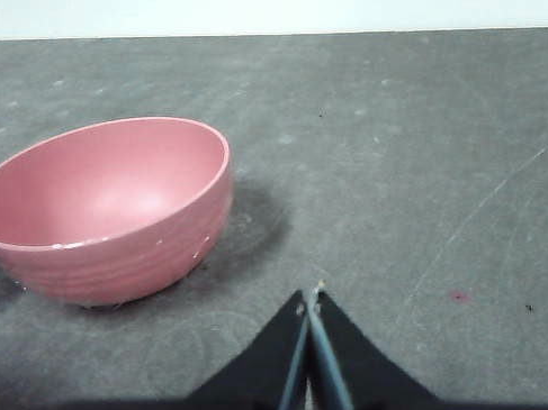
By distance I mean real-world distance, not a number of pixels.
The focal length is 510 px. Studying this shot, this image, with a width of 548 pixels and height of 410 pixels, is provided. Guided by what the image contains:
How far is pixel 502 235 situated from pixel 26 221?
0.31 meters

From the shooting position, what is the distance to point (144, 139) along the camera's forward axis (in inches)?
14.60

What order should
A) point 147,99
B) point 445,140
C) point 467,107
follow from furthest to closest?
point 147,99 > point 467,107 > point 445,140

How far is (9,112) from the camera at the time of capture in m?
0.62

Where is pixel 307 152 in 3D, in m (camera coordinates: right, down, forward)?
(0.030, -0.047, 0.453)

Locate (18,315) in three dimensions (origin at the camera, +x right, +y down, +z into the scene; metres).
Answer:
(-0.155, 0.067, 0.323)

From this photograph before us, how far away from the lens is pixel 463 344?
0.845ft

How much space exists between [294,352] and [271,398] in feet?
0.06

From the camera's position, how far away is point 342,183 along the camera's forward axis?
0.40 m

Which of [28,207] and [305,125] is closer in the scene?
[28,207]

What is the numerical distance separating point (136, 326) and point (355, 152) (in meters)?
0.24

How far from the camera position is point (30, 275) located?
0.26 m

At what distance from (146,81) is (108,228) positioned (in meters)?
0.34

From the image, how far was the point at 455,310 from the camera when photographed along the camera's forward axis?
277 millimetres

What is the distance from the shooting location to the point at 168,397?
25.8 centimetres

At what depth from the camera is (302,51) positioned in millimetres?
696

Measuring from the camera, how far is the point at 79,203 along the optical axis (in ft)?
1.20

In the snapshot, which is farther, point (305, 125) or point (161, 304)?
point (305, 125)

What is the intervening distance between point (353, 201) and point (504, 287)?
0.13 meters

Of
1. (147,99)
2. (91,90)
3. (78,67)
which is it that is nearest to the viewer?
(147,99)

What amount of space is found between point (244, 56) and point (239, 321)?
1.615ft

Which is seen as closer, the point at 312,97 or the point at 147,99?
the point at 312,97

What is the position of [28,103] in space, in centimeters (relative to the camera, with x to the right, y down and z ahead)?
(-29.2, -12.1, 63.2)
